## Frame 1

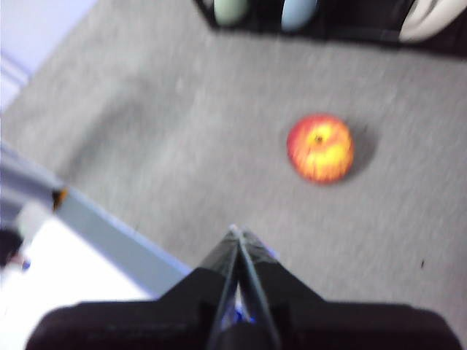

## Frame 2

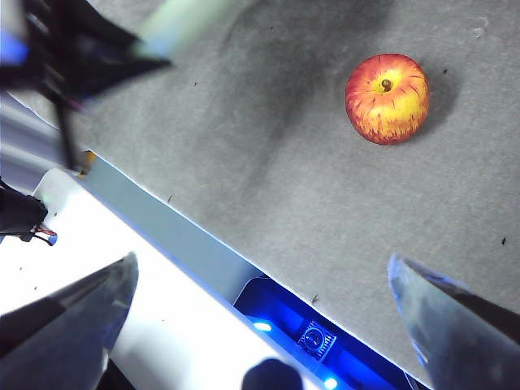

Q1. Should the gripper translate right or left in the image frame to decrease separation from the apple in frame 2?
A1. right

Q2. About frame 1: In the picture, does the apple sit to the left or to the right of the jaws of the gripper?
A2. right

